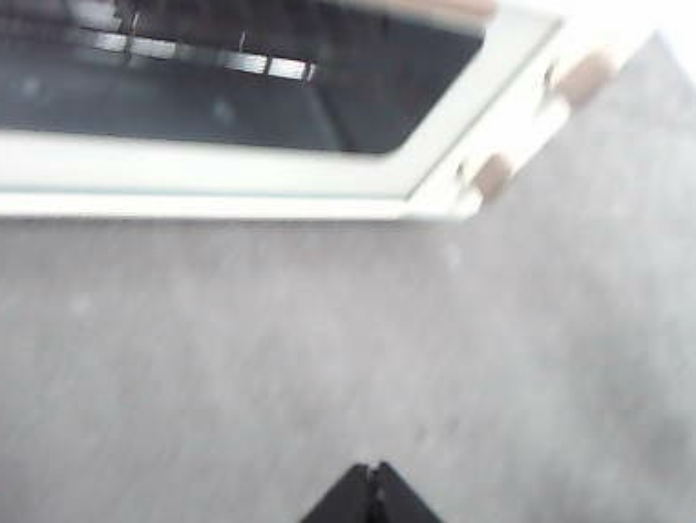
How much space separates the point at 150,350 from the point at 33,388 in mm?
57

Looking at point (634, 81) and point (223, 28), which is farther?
point (634, 81)

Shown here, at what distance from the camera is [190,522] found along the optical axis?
346 mm

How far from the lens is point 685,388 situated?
0.602 m

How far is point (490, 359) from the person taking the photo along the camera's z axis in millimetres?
507

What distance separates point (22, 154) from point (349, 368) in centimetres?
19.4

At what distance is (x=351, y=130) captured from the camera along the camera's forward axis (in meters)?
0.414

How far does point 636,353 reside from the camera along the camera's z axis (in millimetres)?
594

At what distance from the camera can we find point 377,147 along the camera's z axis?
0.435 m

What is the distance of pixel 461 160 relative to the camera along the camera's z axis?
469 millimetres

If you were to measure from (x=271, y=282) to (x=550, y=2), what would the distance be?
197 mm

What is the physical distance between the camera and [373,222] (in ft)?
1.730

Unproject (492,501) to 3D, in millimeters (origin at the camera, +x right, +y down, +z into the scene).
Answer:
(78, 130, 439)

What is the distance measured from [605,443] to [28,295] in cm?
35.2

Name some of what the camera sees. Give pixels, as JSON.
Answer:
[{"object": "cream Toshiba oven", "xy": [137, 68]}]

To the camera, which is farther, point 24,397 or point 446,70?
point 446,70

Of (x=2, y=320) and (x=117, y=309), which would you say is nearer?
(x=2, y=320)

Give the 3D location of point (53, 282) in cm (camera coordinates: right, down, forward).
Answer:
(-13.4, 1.0, 38.3)
